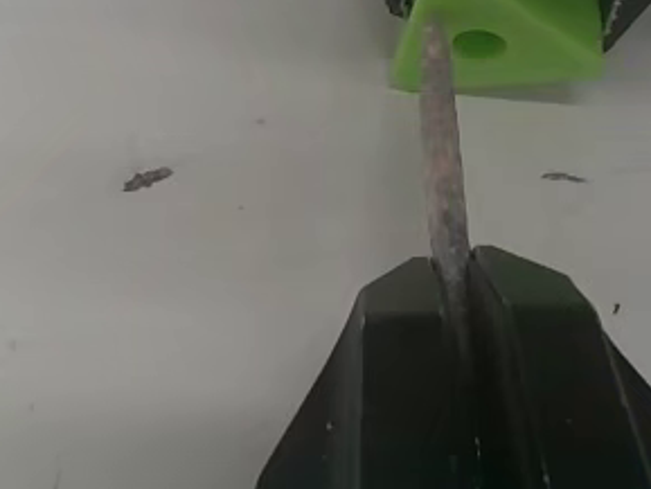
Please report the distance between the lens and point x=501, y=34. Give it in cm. approximately 12.9 centimetres
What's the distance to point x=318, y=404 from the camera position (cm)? approximately 7.4 centimetres
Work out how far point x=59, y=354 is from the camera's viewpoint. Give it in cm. approximately 13.2 centimetres
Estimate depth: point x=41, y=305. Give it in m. approximately 0.136 metres
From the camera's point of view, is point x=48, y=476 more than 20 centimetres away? no
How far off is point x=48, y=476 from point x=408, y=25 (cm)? approximately 8.3 centimetres
